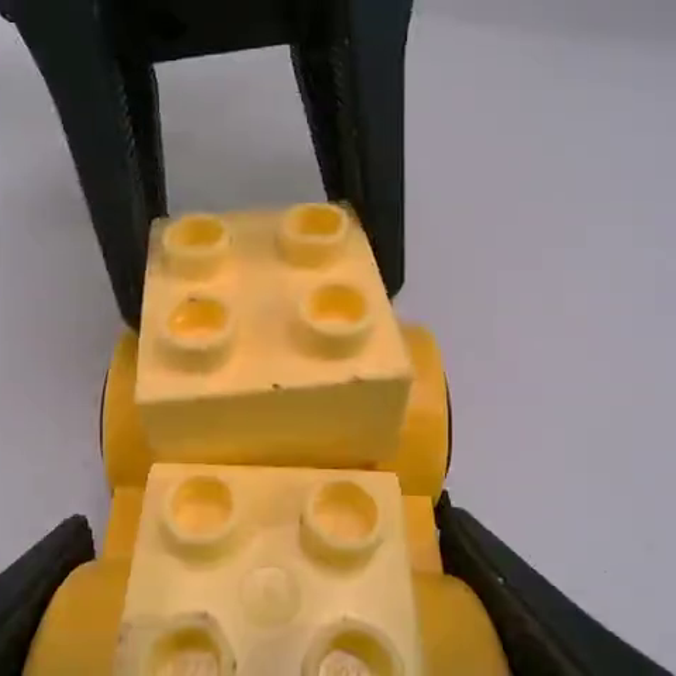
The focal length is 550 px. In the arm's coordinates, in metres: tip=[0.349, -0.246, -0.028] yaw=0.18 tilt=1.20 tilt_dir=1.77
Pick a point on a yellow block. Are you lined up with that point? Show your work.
Yellow block: pixel (272, 362)
Where the gripper would land if lowered vertically: (264, 542)
Gap right in the image: about 0.004 m
Gap up in the image: about 0.008 m
Image right, in the arm's axes = (cos(yaw), sin(yaw)) = (cos(0.18), sin(0.18)) = (0.984, 0.179)
Image up, in the arm's axes = (-sin(yaw), cos(yaw)) = (-0.179, 0.984)
Move = gap right * image right + gap up * image up = 0.004 * (0.984, 0.179) + 0.008 * (-0.179, 0.984) = (0.003, 0.009) m
Goal = tip + move = (0.349, -0.246) + (0.003, 0.009) = (0.352, -0.237) m
Length of the move = sqrt(0.003^2 + 0.009^2) = 0.009 m
Lined up (within 0.02 m)? 0.009 < 0.02, so yes
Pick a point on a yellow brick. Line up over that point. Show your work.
Yellow brick: pixel (269, 571)
Where the gripper would land if lowered vertically: (264, 542)
Gap right in the image: about 0.002 m
Gap up in the image: about -0.016 m
Image right, in the arm's axes = (cos(yaw), sin(yaw)) = (cos(0.18), sin(0.18)) = (0.984, 0.179)
Image up, in the arm's axes = (-sin(yaw), cos(yaw)) = (-0.179, 0.984)
Move = gap right * image right + gap up * image up = 0.002 * (0.984, 0.179) + (-0.016) * (-0.179, 0.984) = (0.005, -0.015) m
Goal = tip + move = (0.349, -0.246) + (0.005, -0.015) = (0.354, -0.261) m
Length of the move = sqrt(0.005^2 + (-0.015)^2) = 0.016 m
Lined up already (within 0.02 m)? 0.016 < 0.02, so yes
